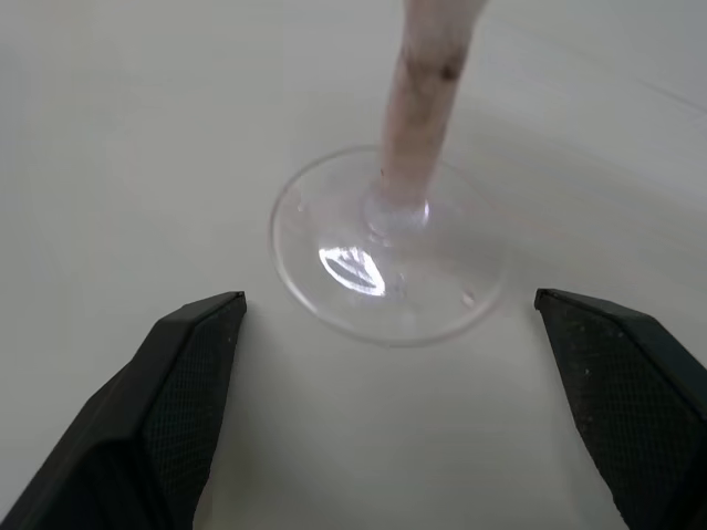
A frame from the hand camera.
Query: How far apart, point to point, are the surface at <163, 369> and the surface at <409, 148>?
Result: 72mm
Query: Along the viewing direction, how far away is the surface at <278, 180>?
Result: 137mm
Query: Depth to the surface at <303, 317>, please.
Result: 112mm
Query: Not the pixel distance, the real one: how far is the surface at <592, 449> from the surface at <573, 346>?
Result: 19mm
